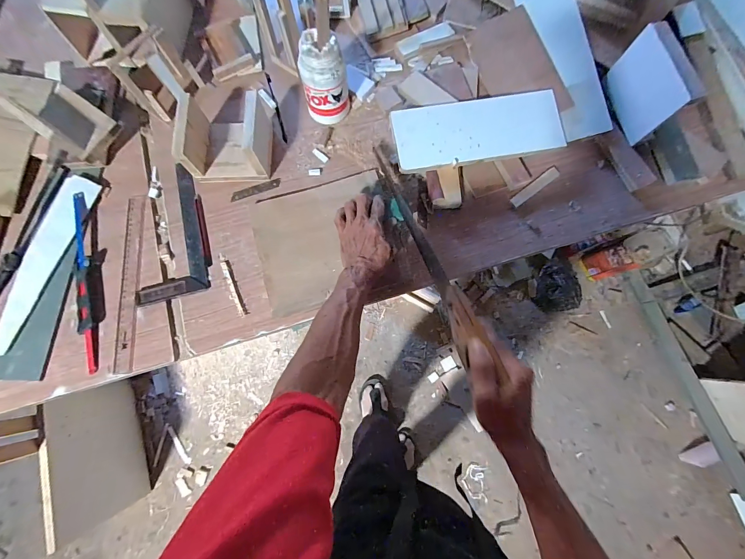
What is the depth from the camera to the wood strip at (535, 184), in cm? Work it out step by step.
Edges: (511, 205), (558, 169)
Physical span across the view ≈ 10.6 cm
Span in pixels = sqrt((558 - 511)^2 + (205 - 169)^2) = 59 px
Focal length ≈ 320 px
Depth = focal length * physical span / span in pixels = 320 * 10.6 / 59 = 57.5 cm
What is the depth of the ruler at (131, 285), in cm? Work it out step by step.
Edges: (138, 196), (122, 375)
Physical span across the view ≈ 30.0 cm
Span in pixels = sqrt((138 - 122)^2 + (375 - 196)^2) = 180 px
Depth = focal length * physical span / span in pixels = 320 * 30.0 / 180 = 53.3 cm
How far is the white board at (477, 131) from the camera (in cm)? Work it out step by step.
Edges: (394, 144), (559, 117)
Physical span across the view ≈ 29.5 cm
Span in pixels = sqrt((559 - 394)^2 + (144 - 117)^2) = 167 px
Depth = focal length * physical span / span in pixels = 320 * 29.5 / 167 = 56.5 cm
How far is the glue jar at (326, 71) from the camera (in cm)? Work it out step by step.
Edges: (311, 28), (334, 124)
Physical span across the view ≈ 17.0 cm
Span in pixels = sqrt((334 - 311)^2 + (124 - 28)^2) = 99 px
Depth = focal length * physical span / span in pixels = 320 * 17.0 / 99 = 54.9 cm
